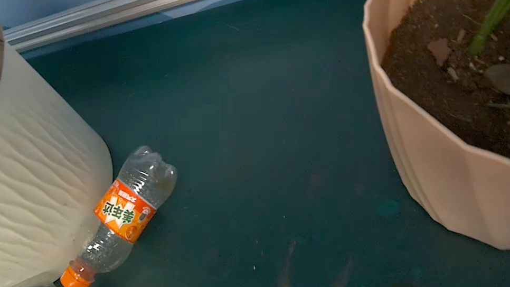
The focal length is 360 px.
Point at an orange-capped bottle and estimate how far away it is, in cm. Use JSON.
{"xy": [140, 189], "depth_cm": 38.3}
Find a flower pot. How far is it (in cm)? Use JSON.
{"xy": [499, 202], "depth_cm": 18.9}
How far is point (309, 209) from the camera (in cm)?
35.8
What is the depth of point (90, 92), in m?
0.582
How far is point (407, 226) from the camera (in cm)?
31.9
